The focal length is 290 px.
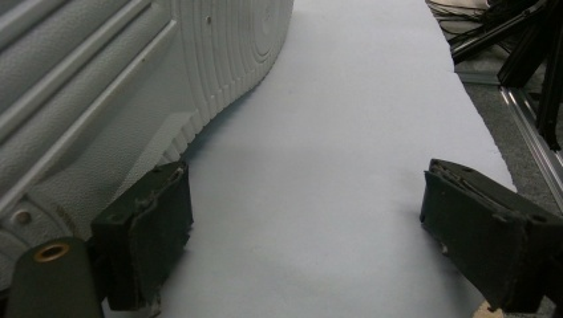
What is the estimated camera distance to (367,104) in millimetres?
144

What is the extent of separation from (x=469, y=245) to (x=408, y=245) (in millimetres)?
27

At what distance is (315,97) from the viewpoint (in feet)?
0.484

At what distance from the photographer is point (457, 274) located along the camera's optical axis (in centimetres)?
8.8

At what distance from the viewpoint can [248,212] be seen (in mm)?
107

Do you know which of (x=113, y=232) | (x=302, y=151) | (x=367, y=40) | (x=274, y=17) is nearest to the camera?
(x=113, y=232)

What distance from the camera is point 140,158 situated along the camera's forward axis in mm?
84

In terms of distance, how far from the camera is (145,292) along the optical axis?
6.2cm

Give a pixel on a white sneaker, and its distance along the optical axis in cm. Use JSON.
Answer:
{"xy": [100, 80], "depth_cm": 6.5}

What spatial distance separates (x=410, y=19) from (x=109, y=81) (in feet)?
0.663

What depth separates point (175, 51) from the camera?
0.086m

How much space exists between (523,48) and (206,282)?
4.591 feet

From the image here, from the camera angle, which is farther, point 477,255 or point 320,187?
point 320,187

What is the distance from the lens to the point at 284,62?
0.168 meters

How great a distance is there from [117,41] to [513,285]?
0.103 meters

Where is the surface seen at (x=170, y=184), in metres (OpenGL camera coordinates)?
(-0.028, -0.007, -0.072)

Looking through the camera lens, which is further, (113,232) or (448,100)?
(448,100)

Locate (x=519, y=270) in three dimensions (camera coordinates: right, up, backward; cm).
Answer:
(5.0, -2.4, -6.0)
